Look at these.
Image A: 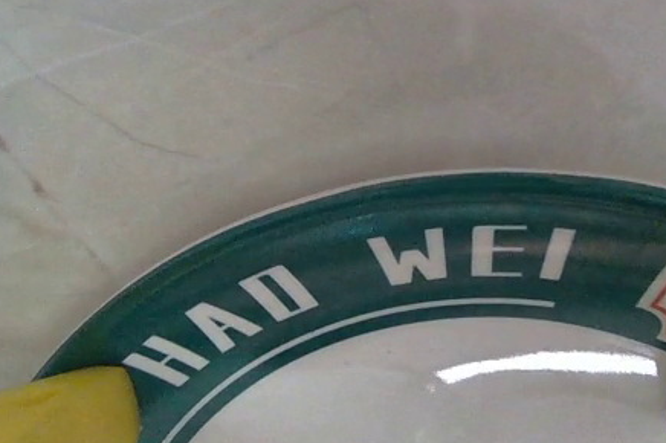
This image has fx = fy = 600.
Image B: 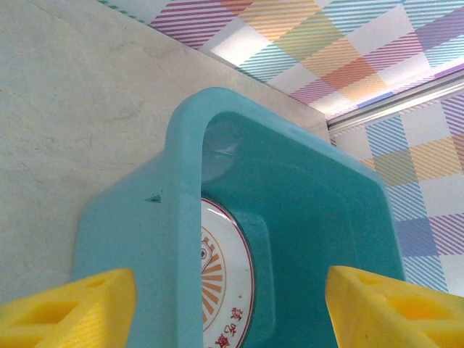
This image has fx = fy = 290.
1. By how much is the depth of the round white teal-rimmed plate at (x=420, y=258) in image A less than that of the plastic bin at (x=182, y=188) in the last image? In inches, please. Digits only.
1.5
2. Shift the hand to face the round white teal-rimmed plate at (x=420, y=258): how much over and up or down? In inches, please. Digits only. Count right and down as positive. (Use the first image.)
0.1, -0.9
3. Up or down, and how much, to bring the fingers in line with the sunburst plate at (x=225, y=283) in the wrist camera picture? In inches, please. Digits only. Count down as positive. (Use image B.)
6.9
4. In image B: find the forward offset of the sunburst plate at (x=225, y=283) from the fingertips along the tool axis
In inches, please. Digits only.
6.4
